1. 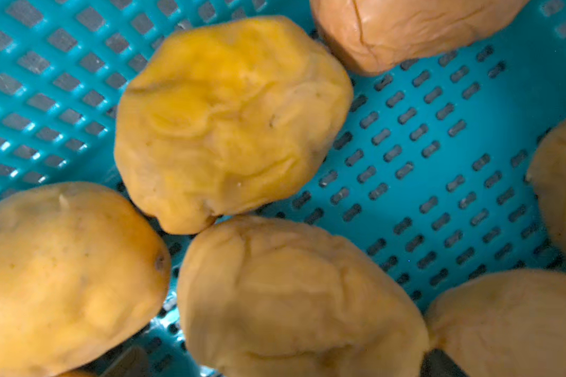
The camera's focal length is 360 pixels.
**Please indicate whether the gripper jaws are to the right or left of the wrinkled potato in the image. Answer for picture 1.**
Right

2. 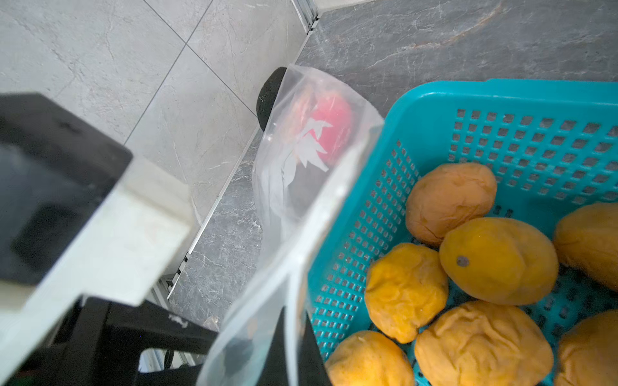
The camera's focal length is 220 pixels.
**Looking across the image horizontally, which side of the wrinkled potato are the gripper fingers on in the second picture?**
Left

